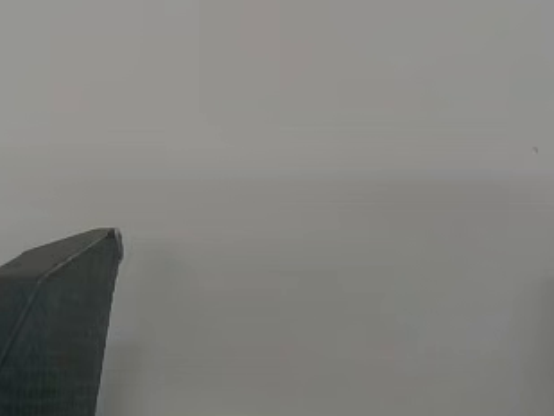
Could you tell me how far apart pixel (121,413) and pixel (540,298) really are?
6.0 cm
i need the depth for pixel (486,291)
10.2 cm
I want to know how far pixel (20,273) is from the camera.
7.6 cm
